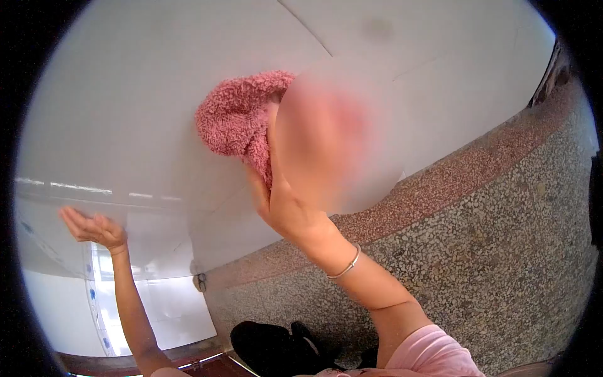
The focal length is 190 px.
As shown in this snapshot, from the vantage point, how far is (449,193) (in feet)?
1.560

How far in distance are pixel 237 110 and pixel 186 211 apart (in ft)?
4.638

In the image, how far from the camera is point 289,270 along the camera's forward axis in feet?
2.557

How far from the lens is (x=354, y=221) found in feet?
2.124

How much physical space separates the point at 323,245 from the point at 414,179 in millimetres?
465

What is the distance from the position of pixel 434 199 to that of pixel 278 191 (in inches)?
20.77

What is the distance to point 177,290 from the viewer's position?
1.152 meters

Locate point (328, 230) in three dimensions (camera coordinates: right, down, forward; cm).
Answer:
(2.3, 3.6, 22.7)

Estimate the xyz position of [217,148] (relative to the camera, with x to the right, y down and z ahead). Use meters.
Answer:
(-0.072, -0.040, 0.136)

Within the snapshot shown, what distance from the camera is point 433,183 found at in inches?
20.05

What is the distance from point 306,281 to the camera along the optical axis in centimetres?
72.9

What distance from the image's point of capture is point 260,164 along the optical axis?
159mm

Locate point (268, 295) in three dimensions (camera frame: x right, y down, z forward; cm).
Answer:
(-19.4, 45.4, 83.5)

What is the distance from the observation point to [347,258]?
23.6 cm

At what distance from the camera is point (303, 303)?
727mm
